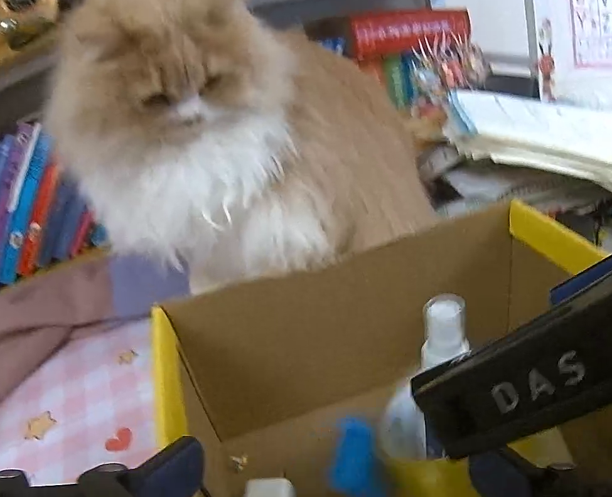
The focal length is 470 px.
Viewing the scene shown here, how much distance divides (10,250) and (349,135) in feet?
1.538

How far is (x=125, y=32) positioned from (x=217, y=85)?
7.2 cm

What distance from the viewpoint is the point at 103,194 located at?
33.9 cm

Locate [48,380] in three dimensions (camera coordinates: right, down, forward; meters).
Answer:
(-0.264, 0.122, 0.412)

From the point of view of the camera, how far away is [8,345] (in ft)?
1.417

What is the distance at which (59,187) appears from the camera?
0.546 metres

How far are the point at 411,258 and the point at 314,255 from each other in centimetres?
8.4

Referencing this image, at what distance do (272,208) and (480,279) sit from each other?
0.515 feet

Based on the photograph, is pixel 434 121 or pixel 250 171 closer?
pixel 250 171

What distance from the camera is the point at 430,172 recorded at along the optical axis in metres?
0.523

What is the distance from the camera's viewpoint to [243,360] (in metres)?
0.281

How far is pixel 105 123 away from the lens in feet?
0.924

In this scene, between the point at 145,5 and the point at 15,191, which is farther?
the point at 15,191

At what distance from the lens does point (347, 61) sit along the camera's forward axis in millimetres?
416

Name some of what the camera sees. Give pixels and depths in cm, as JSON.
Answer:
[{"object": "pink checked cloth", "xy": [85, 391], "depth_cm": 38.6}]

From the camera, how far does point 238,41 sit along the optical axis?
293 millimetres

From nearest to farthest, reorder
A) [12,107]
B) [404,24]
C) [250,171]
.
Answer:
[250,171], [12,107], [404,24]

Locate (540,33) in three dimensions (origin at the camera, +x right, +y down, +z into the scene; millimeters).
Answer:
(347, -348, 607)
